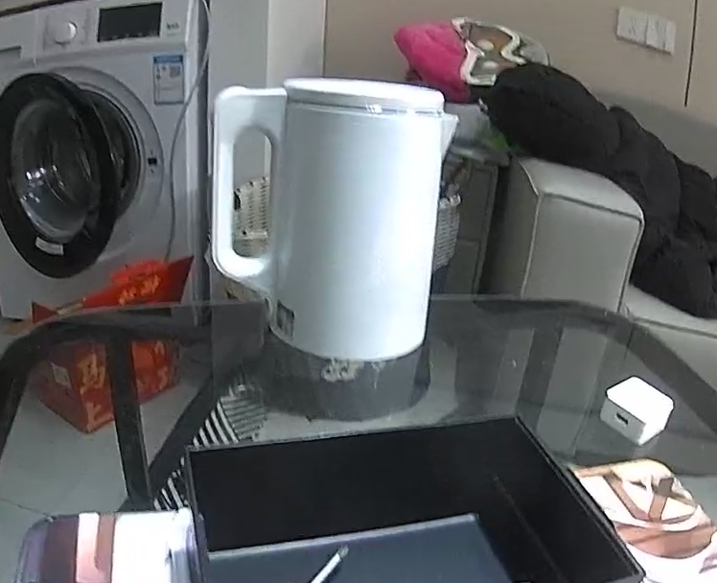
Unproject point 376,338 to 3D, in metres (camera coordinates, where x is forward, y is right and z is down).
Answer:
(0.501, 0.015, 0.040)

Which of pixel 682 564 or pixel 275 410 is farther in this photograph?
pixel 275 410

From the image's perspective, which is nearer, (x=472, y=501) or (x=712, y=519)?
(x=472, y=501)

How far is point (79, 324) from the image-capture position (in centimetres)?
52.9

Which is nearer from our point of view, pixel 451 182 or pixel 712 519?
pixel 712 519

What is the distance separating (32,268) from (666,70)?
1793 mm

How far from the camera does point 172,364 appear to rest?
47.2 centimetres

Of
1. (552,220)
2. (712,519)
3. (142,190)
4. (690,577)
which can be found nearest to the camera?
(690,577)

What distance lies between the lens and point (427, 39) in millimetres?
1309

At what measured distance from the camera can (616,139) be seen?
1.11m

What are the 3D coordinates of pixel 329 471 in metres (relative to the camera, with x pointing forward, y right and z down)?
(0.275, -0.014, 0.086)

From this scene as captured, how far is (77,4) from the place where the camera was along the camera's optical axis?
1.10 m

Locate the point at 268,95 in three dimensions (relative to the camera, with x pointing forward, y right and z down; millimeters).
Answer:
(452, -66, -159)

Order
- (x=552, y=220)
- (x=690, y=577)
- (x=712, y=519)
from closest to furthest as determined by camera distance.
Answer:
(x=690, y=577), (x=712, y=519), (x=552, y=220)

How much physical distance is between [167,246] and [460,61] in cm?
79.9

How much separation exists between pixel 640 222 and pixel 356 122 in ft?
2.17

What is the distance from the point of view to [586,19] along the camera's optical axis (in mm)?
1465

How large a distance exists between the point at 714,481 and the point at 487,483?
0.755 ft

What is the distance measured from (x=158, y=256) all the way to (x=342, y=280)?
92.4 centimetres

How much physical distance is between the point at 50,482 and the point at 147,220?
101.4 centimetres

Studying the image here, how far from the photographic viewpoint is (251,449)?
0.25 m

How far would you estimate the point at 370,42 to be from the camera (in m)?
1.60

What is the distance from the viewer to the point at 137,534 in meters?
0.28
